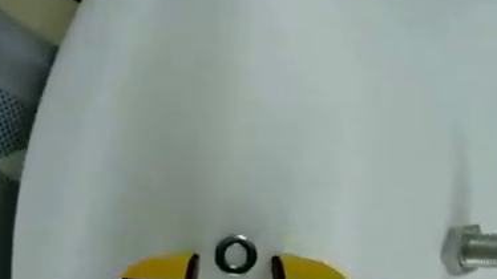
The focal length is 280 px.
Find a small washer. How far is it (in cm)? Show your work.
Pixel: (237, 254)
Edges: (215, 255), (257, 255)
Size in the image = 257 − 215 = 42 px
Actual size ≈ 1.9 cm
Depth = focal length × actual size ÷ size in the image = 280 × 1.9 ÷ 42 = 12.7 cm
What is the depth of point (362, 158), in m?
0.131
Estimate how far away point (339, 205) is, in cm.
12.5
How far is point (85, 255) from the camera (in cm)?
12.1
